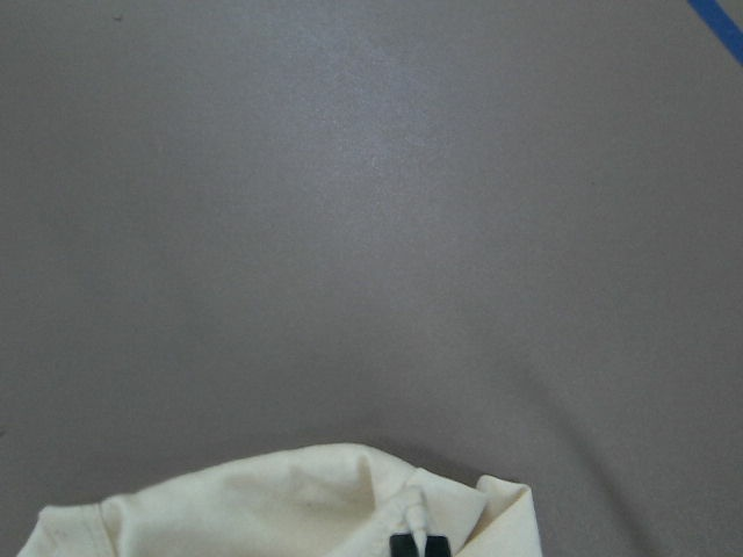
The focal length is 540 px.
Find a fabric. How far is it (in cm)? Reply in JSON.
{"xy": [320, 499], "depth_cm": 18.5}
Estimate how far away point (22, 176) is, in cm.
22.2
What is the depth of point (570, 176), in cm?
21.1
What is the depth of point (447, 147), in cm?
21.6
